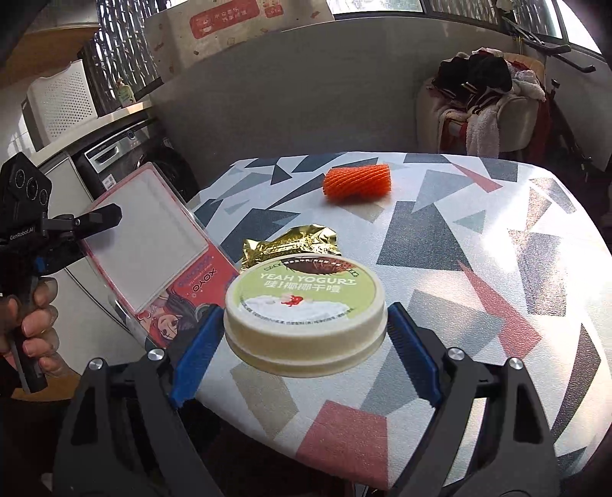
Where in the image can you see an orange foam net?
(357,183)

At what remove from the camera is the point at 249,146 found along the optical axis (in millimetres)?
1191

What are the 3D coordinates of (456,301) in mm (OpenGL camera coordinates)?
(154, -58, -202)

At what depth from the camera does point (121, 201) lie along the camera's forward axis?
155 millimetres

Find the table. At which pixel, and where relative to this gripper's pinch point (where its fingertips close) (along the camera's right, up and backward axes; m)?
(497, 268), offset (0.223, 0.009, -0.079)

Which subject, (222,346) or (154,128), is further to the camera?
(154,128)

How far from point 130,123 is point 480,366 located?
1.30m

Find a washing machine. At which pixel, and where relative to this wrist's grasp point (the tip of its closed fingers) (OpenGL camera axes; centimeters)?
(122,153), offset (-75.1, 41.0, -56.0)

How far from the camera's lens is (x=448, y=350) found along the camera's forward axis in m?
0.07

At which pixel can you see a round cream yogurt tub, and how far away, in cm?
[306, 291], 10.7 cm

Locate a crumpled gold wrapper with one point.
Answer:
(294, 245)

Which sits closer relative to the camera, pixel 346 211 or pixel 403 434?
pixel 403 434

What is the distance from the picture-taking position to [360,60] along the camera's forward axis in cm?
87.1

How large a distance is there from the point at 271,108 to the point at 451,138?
0.88 meters

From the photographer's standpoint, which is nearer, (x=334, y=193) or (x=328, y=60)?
(x=334, y=193)

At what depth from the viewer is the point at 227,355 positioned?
22.9cm

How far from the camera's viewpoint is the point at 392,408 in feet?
0.49

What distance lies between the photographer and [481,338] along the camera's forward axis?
0.16 m

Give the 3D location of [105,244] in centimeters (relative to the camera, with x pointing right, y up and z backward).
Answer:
(-16.0, 0.0, -13.7)

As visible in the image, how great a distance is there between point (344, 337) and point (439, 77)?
1.23m

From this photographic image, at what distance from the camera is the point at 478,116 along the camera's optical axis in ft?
1.99

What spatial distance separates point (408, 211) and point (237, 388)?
32.3 centimetres
